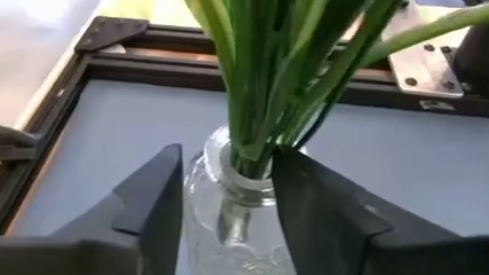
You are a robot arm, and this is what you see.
Operator: Which vertical way does the arm shift, in its camera's picture, to aim straight at the green stems near <282, 15>?
Robot: up
